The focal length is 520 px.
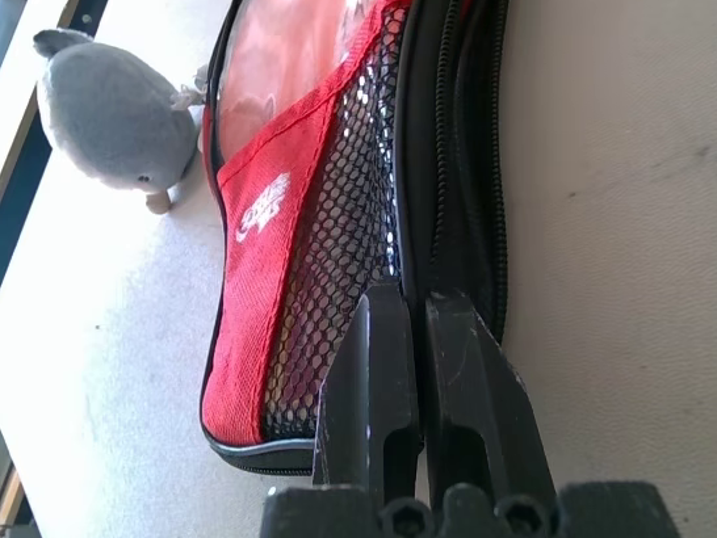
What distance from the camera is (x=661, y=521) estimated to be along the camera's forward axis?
0.186 feet

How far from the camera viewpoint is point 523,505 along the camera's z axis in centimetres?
6.2

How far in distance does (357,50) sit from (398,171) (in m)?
0.047

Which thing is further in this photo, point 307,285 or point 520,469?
point 307,285

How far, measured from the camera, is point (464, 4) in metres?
0.135

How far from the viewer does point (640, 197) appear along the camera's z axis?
11.9cm

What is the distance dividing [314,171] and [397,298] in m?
0.056

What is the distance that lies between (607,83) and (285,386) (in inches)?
4.55

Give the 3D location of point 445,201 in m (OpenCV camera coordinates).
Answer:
(0.020, -0.016, 0.120)

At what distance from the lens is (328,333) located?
131mm

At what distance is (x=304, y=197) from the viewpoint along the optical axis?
0.145 metres

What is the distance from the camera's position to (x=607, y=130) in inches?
5.06

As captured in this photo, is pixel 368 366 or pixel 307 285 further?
pixel 307 285

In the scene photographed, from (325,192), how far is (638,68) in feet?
0.281

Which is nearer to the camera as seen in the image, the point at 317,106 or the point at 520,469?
the point at 520,469

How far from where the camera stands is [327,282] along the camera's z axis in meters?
0.134

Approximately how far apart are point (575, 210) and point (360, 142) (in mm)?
58

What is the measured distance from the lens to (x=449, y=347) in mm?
94

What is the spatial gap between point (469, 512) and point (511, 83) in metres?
0.130

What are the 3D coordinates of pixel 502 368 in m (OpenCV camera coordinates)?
(0.025, 0.017, 0.090)

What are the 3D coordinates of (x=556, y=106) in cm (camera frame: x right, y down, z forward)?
(5.5, -4.5, 14.1)
